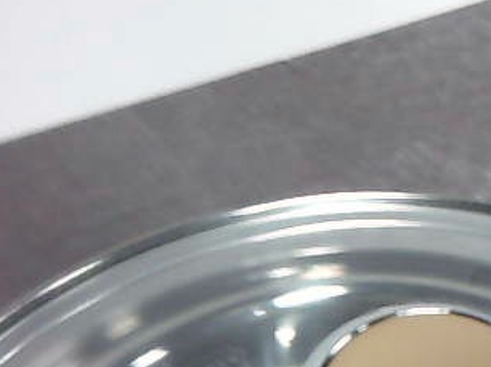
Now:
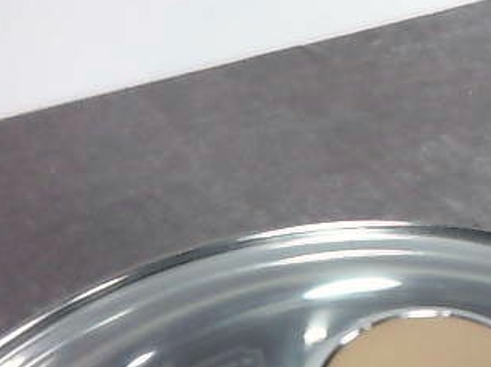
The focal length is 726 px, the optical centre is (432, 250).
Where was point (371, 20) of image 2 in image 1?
[348, 32]
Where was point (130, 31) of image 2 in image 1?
[120, 54]
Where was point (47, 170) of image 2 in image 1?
[48, 189]
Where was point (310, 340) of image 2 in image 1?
[278, 337]
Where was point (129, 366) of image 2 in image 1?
[131, 362]
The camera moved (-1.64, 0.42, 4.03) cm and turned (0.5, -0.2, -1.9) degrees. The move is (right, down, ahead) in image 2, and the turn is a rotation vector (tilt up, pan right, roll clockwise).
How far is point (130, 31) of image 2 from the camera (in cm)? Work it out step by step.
Same point in image 1: (120, 54)
Lens distortion: small
Corrected for the turn = (120, 54) rotated by (-0.5, 0.2, 1.9) degrees = (130, 51)
Shift in y = 51 − 31 = 20 px
Pixels from centre = 51 − 250 = -199 px
Depth = (focal length × move down − pixels from centre × move ahead) / shift = (726 × 0.42 − (-199) × 4.03) / 20 = (304.92 − (-801.97)) / 20 = 1106.89 / 20 = 55.3 cm
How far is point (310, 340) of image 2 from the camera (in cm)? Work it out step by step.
Same point in image 1: (278, 337)
Lens distortion: small
Corrected for the turn = (278, 337) rotated by (-0.5, 0.2, 1.9) degrees = (278, 338)
Shift in x = 278 − 310 = -32 px
Pixels from centre = 278 − 432 = -154 px
Depth = (focal length × move right − pixels from centre × move ahead) / shift = (726 × (-1.64) − (-154) × 4.03) / (-32) = (-1190.64 − (-620.62)) / (-32) = -570.02 / (-32) = 17.8 cm
